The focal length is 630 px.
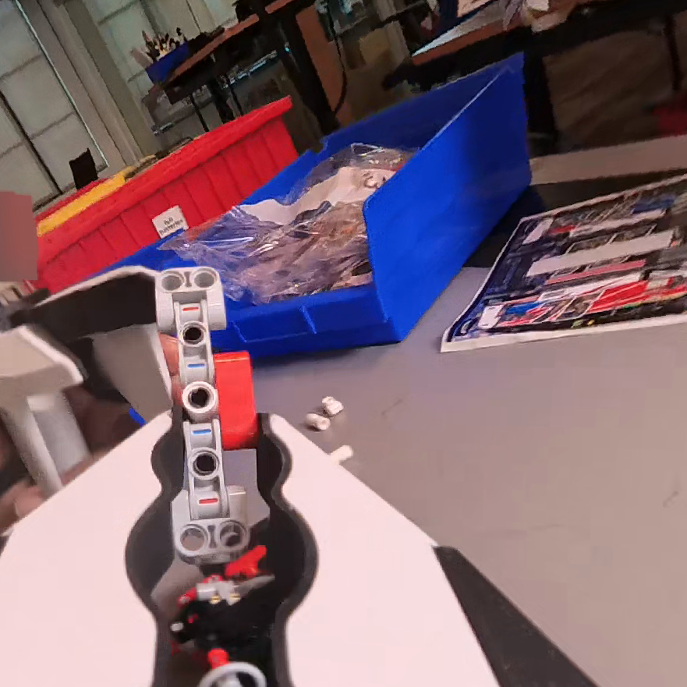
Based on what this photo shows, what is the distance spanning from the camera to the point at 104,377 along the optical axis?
8.83 inches

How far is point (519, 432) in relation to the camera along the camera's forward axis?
1.096 ft

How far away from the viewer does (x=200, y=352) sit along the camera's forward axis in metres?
0.144

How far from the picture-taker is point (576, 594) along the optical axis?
234 millimetres

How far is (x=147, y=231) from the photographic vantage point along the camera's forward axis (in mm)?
820

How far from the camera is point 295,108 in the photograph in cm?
514.3

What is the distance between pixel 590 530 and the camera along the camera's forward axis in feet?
0.854

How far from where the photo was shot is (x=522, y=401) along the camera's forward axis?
358mm
